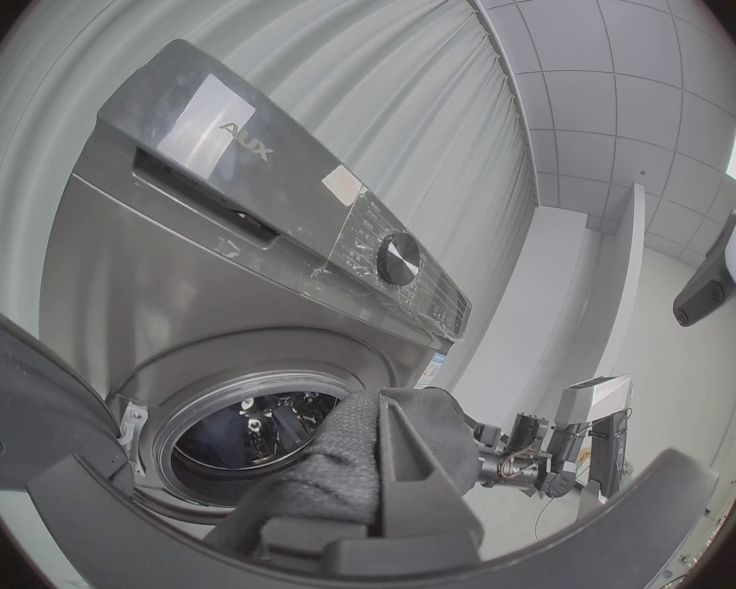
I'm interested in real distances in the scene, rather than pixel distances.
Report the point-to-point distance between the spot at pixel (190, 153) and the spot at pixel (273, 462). That's roughly 52.2 cm.
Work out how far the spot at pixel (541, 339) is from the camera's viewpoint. I'd estimate 194.7 cm.
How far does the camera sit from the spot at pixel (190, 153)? The depth is 9.6 cm.
